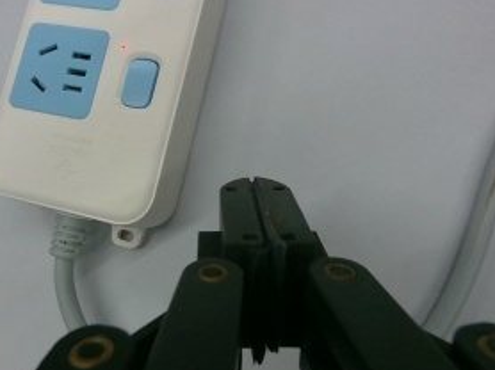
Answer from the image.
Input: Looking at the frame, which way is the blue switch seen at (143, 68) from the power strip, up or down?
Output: up
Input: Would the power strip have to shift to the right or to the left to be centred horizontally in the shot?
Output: right
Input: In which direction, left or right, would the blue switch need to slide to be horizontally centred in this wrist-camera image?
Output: right
